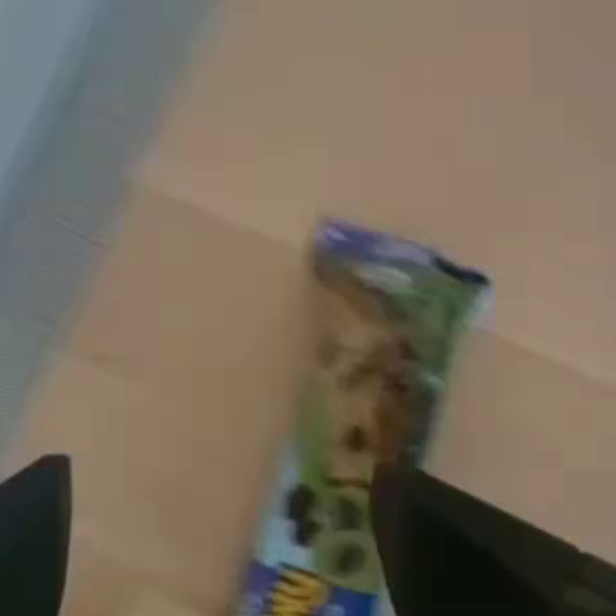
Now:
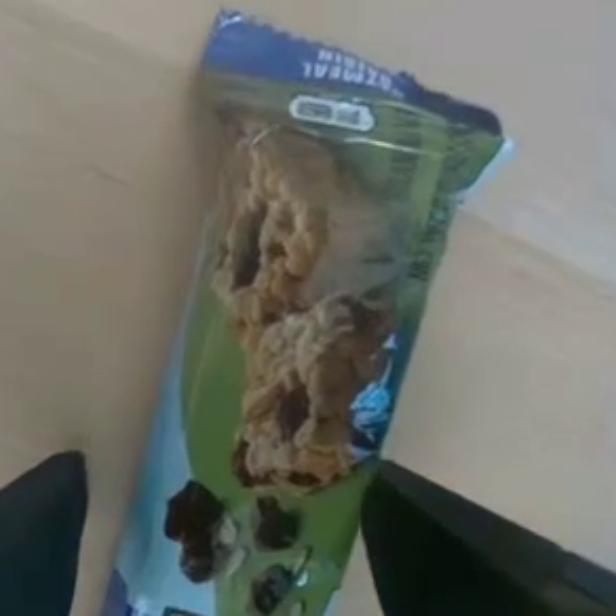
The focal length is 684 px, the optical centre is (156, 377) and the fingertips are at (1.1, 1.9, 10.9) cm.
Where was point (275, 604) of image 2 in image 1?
[352, 568]
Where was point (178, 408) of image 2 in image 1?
[293, 440]
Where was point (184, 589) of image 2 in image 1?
[291, 550]
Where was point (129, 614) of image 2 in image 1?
[254, 565]
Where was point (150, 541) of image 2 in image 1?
[271, 518]
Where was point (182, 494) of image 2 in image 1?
[293, 491]
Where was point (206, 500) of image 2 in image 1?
[306, 495]
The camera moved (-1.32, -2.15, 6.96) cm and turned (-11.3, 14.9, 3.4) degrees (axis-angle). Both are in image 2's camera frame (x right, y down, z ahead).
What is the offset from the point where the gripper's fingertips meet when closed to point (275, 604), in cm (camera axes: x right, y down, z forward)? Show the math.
Match in image 1: (352, 568)
Lens distortion: small
Without the rotation = (352, 568) rotated by (11.3, -14.9, -3.4) degrees = (172, 417)
Shift in y = 417 - 604 = -187 px
Pixels from centre = 417 - 377 = 40 px
Depth = (focal length * move down - pixels from centre * move ahead) / shift = (684 * (-2.15) - 40 * 6.96) / (-187) = (-1470.6 - 278.4) / (-187) = -1749 / (-187) = 9.4 cm
Right of the camera = (x - centre x) * depth / focal length = (275 - 156) * 9.4 / 684 = 1.6 cm
Down from the camera = (y - centre y) * depth / focal length = (604 - 377) * 9.4 / 684 = 3.1 cm
Offset = (right, down, depth) - fingertips = (1.6, 3.1, 9.4) - (1.1, 1.9, 10.9) = (0.5, 1.2, -1.5) cm
If I closed now, would that point be between the fingertips? yes
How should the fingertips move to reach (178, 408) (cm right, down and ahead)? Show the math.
Match in image 1: (293, 440)
Lens distortion: small
Without the rotation = (293, 440) rotated by (11.3, -14.9, -3.4) degrees = (112, 301)
Shift in y = 301 - 408 = -107 px
Pixels from centre = 301 - 377 = -76 px
Depth = (focal length * move down - pixels from centre * move ahead) / shift = (684 * (-2.15) - (-76) * 6.96) / (-107) = (-1470.6 - (-528.96)) / (-107) = -941.64 / (-107) = 8.8 cm
Right of the camera = (x - centre x) * depth / focal length = (178 - 156) * 8.8 / 684 = 0.3 cm
Down from the camera = (y - centre y) * depth / focal length = (408 - 377) * 8.8 / 684 = 0.4 cm
Offset = (right, down, depth) - fingertips = (0.3, 0.4, 8.8) - (1.1, 1.9, 10.9) = (-0.8, -1.5, -2.1) cm
If I closed now, would that point be between the fingertips? no
